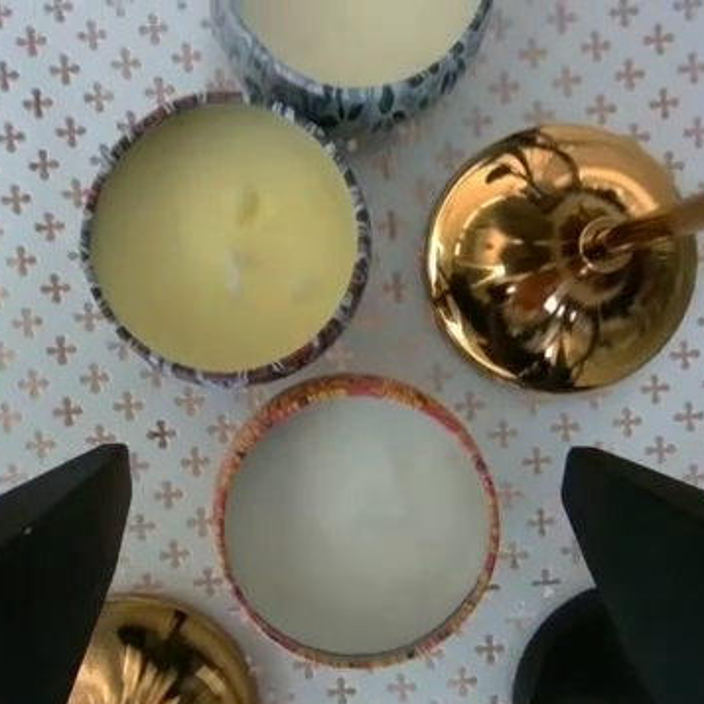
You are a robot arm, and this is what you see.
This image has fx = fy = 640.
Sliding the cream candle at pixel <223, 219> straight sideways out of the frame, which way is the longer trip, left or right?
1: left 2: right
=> 2
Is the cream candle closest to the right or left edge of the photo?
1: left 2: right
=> 1
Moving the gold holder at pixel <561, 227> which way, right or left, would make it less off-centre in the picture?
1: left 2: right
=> 1
